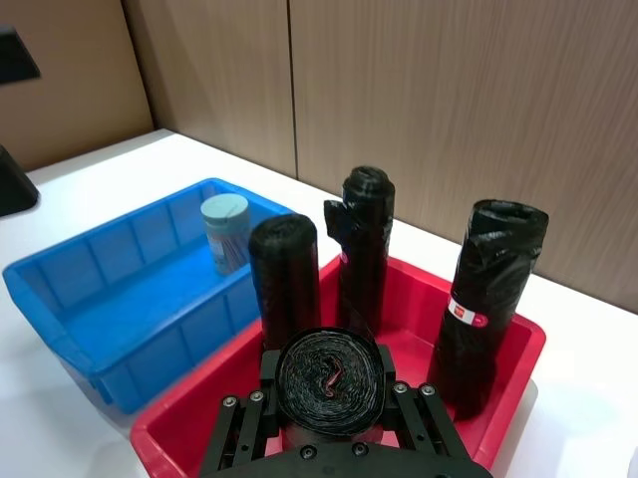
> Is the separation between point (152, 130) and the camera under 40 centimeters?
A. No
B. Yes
A.
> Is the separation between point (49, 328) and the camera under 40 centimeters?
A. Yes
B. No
A.
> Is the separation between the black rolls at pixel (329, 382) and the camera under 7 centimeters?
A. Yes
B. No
B.
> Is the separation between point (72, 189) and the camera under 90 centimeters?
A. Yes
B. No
A.
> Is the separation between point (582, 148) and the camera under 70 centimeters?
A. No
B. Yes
B.
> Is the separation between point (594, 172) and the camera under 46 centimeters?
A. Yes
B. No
A.
